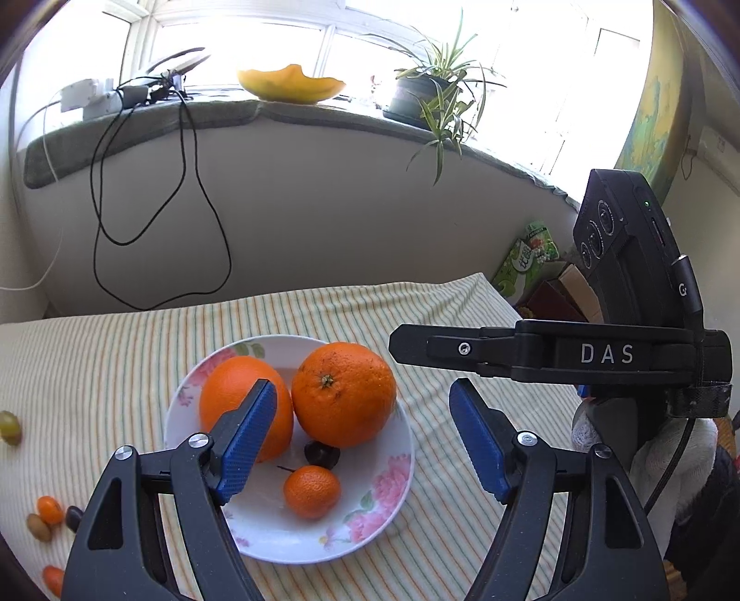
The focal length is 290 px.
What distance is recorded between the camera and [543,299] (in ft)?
2.335

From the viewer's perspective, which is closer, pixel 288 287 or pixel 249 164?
pixel 249 164

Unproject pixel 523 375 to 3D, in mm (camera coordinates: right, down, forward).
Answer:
(52, 23, 81)

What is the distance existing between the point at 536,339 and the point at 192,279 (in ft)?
1.673

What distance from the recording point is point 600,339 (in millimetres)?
69

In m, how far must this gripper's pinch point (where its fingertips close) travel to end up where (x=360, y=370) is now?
0.045

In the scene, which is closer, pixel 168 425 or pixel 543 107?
pixel 168 425

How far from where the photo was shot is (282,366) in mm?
224

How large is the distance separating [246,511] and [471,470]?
184mm

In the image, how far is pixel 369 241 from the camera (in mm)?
551

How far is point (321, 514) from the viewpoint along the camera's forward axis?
14.5 centimetres

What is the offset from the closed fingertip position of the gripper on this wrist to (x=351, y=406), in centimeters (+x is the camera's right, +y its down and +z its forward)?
(-0.8, 2.6, 3.4)

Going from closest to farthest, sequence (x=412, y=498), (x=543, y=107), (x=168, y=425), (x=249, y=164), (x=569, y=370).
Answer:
(x=569, y=370) → (x=168, y=425) → (x=412, y=498) → (x=249, y=164) → (x=543, y=107)

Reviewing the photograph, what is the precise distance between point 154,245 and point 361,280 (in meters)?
0.424

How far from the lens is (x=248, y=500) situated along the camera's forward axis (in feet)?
0.479

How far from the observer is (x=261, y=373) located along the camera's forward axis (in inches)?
6.56

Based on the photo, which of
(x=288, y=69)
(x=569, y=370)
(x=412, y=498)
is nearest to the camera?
(x=569, y=370)

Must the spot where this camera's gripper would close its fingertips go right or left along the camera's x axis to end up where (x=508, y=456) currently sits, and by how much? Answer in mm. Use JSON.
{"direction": "right", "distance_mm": 42}

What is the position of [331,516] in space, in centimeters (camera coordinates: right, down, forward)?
(-2.2, 13.8, 14.9)

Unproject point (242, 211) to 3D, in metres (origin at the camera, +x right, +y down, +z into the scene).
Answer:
(-0.194, -0.149, 0.402)

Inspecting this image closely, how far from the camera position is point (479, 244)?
69.1 cm

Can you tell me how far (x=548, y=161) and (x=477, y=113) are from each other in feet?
5.398

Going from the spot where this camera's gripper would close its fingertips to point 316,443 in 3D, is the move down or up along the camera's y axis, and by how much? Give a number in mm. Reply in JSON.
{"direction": "down", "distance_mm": 62}

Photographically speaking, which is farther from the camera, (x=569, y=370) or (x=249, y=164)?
(x=249, y=164)

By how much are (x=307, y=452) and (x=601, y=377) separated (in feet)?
0.589

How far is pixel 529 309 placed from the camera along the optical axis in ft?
2.485

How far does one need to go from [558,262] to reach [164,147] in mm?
949
